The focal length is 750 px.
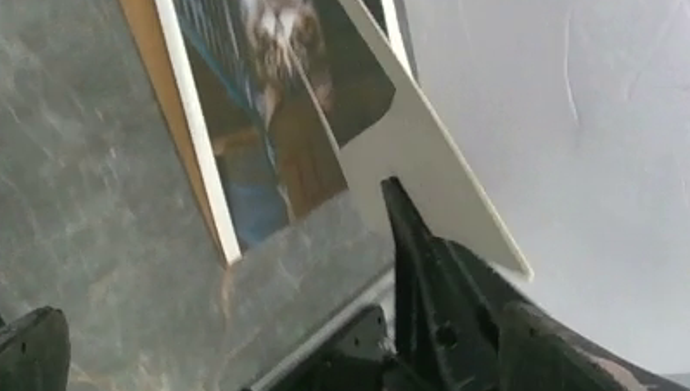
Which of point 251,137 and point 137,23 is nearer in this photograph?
point 137,23

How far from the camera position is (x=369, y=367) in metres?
0.578

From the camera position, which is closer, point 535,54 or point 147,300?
point 147,300

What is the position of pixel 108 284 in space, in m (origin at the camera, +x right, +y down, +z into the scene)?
(-0.143, 0.054, 0.440)

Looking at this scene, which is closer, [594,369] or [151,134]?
[594,369]

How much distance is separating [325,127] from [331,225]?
0.271 feet

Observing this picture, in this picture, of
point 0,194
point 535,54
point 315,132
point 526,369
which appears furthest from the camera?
point 535,54

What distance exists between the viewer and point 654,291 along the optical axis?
2.498 feet

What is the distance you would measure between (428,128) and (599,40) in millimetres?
466

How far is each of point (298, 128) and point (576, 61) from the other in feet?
0.957

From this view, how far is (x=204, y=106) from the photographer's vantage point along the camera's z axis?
0.511m

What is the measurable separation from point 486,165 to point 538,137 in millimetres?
64

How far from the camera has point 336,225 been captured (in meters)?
0.640

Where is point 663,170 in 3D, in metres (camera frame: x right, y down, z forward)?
(0.293, -0.022, 0.716)

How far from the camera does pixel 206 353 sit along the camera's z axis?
1.660 feet

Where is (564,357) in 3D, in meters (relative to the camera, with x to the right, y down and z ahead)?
(0.033, 0.024, 0.114)

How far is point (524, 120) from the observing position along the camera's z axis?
0.768 metres

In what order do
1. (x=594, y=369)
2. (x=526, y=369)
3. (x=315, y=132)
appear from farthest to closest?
(x=315, y=132) > (x=526, y=369) > (x=594, y=369)

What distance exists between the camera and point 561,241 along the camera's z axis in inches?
31.22

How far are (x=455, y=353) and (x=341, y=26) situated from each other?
440 millimetres

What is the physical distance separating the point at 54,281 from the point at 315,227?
9.81 inches

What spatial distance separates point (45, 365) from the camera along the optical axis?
5.08 inches

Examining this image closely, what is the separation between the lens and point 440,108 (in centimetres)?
81.0
